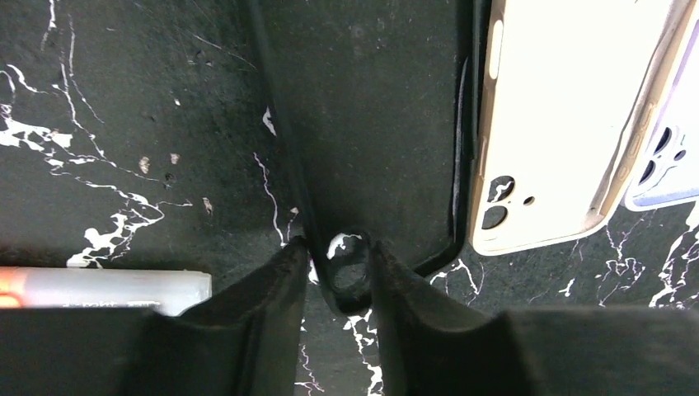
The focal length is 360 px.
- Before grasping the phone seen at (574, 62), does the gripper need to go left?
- no
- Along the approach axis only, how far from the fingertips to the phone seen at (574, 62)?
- approx. 4.8cm
